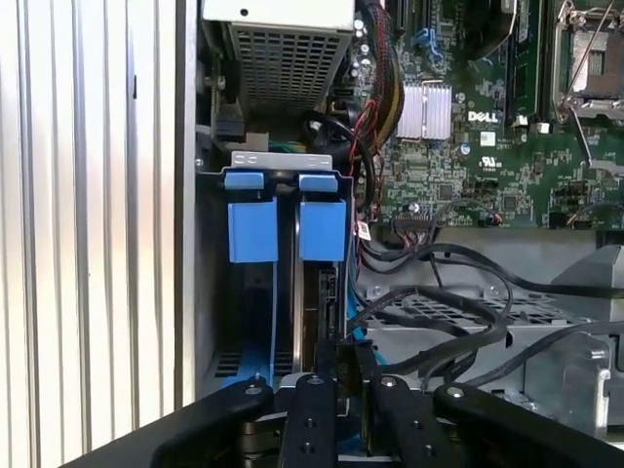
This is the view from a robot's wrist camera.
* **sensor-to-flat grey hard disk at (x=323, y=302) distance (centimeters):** 17.9
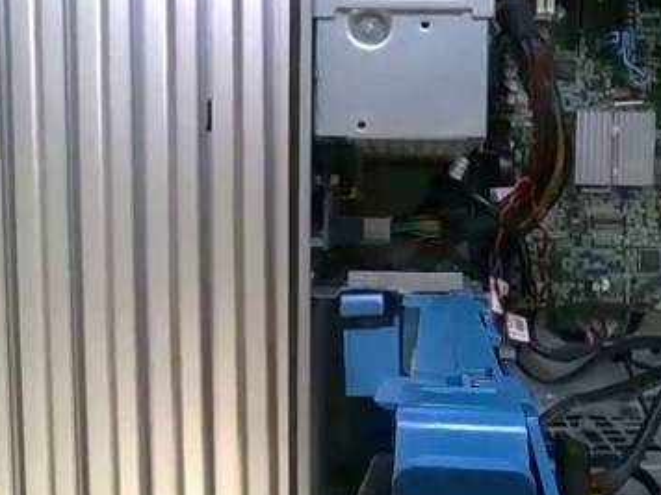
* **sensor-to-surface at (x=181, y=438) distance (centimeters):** 44.4
